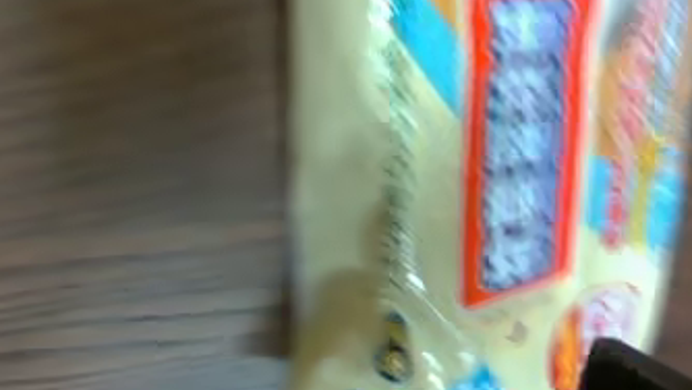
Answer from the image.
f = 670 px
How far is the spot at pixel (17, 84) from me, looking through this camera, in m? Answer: About 0.183 m.
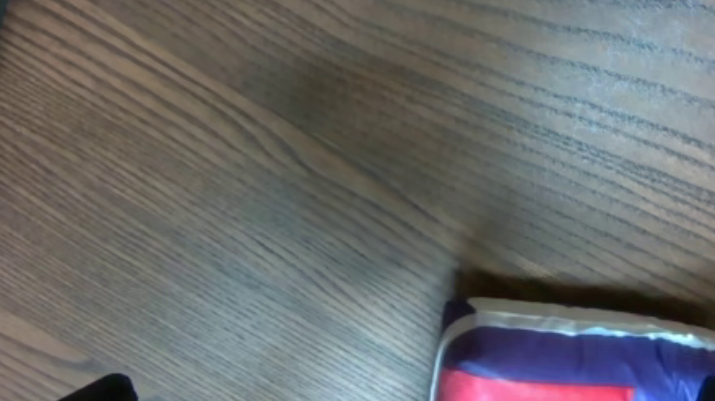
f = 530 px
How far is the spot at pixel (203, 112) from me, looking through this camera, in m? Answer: About 0.236 m.
